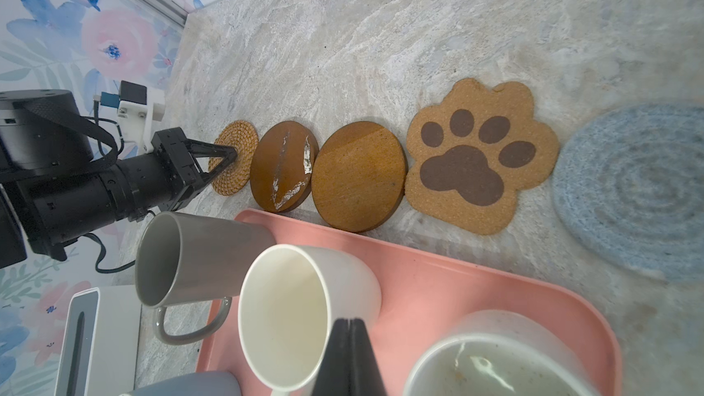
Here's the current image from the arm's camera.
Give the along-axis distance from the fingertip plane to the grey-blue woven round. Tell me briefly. Around 3.3 inches forward.
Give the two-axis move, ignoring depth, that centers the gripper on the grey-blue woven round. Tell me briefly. You'd go 7.7 inches right and 0.2 inches up.
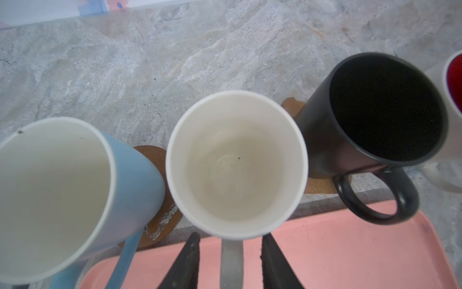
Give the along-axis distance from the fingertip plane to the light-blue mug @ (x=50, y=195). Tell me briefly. Around 1.3 inches forward.
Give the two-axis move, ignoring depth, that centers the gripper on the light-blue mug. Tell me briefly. You'd go 5.2 inches left and 0.2 inches up.
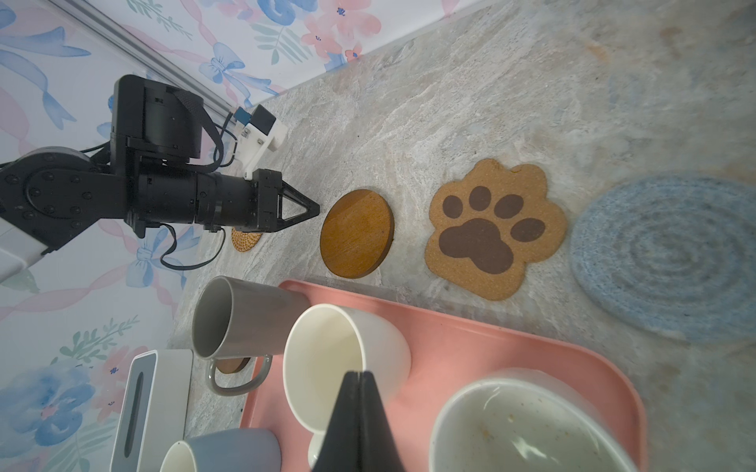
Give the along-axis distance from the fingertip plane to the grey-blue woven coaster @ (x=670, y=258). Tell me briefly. Around 3.4 inches forward.
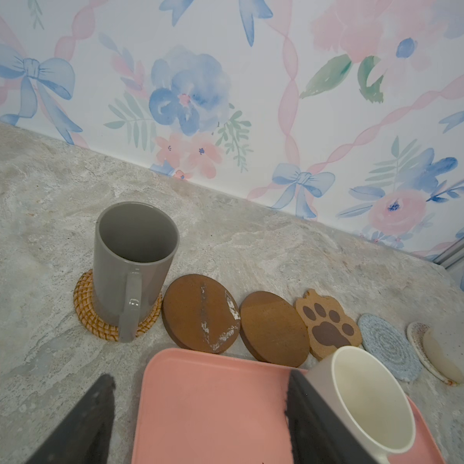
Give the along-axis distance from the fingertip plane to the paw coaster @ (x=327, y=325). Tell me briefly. Around 9.8 inches forward.
